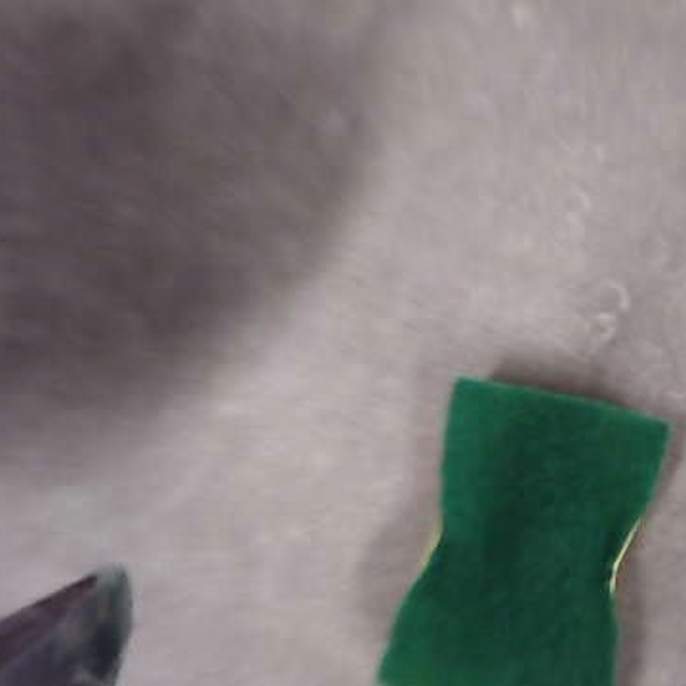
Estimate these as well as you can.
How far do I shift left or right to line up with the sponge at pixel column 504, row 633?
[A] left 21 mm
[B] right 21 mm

B

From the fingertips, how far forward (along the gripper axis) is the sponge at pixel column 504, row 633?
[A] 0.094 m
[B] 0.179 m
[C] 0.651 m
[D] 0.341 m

A

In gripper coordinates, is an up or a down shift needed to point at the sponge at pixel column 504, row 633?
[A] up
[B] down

B

